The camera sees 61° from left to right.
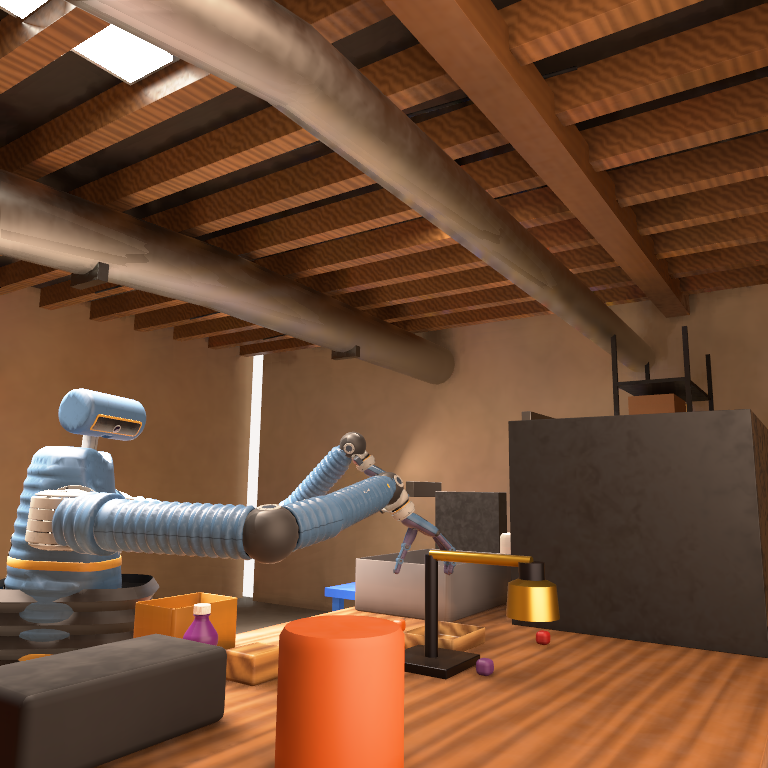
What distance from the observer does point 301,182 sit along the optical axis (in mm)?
3389

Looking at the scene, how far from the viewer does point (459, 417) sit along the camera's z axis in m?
6.26

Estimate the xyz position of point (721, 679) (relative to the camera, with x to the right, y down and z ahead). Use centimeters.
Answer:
(65.2, 57.1, 126.3)

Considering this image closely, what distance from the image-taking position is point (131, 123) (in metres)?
2.75

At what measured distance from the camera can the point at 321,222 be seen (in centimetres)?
390.8

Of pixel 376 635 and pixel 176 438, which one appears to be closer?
pixel 376 635

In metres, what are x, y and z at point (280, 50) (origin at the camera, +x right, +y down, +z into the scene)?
(-0.270, -0.869, 1.703)

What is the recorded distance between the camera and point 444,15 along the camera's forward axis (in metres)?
1.98

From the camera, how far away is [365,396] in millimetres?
6912

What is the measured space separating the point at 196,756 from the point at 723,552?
3.989 feet

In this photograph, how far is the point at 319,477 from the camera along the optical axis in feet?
7.03

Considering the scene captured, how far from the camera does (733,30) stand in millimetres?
2303

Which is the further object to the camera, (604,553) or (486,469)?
(486,469)

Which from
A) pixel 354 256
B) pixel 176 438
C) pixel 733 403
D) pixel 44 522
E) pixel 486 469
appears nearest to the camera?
pixel 44 522

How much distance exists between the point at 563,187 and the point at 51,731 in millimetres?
2936

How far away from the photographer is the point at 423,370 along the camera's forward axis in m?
5.97

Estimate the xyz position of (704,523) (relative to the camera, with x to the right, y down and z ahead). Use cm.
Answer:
(75.2, 32.8, 153.5)

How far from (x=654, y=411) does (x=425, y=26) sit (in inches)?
117.54

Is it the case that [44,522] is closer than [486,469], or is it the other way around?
[44,522]

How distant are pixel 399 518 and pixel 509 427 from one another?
0.41 meters

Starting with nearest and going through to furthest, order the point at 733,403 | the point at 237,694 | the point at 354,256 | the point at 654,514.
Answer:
the point at 237,694 → the point at 654,514 → the point at 354,256 → the point at 733,403

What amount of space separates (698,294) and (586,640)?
438.0 centimetres

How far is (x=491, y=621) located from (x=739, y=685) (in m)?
0.69
